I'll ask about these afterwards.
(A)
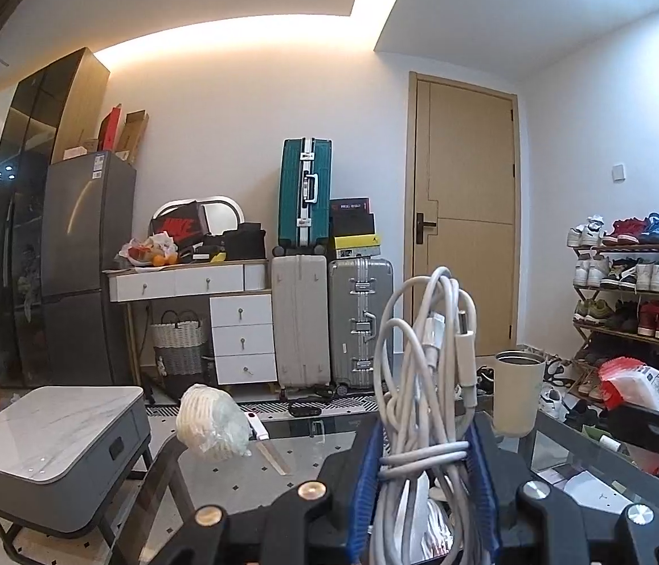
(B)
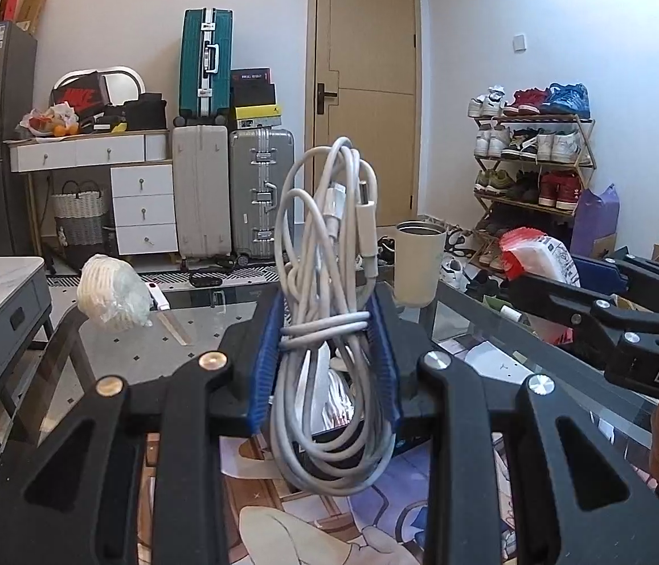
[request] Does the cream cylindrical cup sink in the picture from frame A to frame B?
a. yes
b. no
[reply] b. no
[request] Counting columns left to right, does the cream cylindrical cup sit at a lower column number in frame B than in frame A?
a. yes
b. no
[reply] a. yes
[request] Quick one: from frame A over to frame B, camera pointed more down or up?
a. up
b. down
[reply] b. down
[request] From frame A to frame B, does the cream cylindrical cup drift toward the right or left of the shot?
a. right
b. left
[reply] b. left
